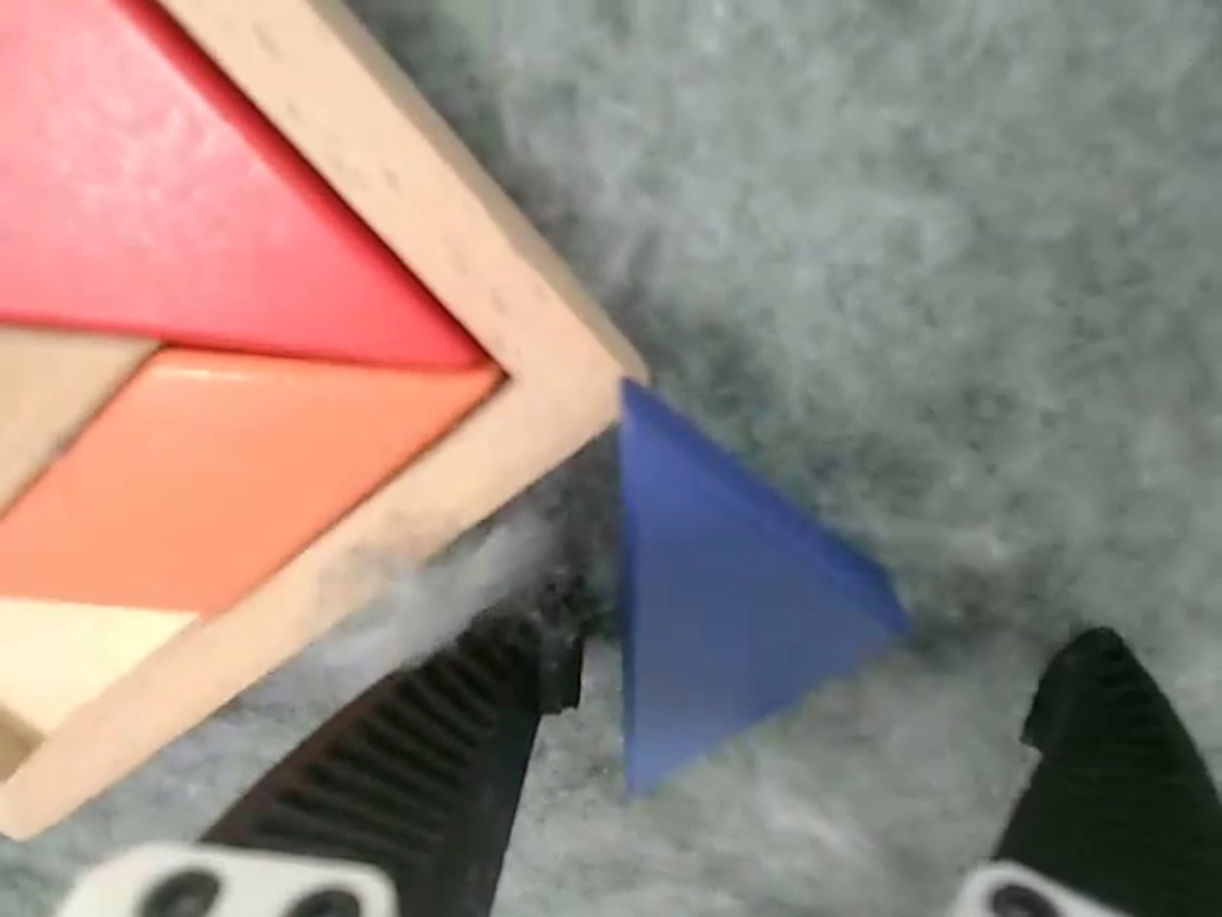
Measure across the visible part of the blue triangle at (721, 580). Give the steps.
True size ≈ 3.2 cm
Edges: (620, 584), (884, 576)
Size in the image = sqrt((884 - 620)^2 + (584 - 576)^2) = 264 px
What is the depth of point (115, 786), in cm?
13.4
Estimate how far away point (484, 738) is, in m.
0.094
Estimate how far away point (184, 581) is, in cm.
10.1
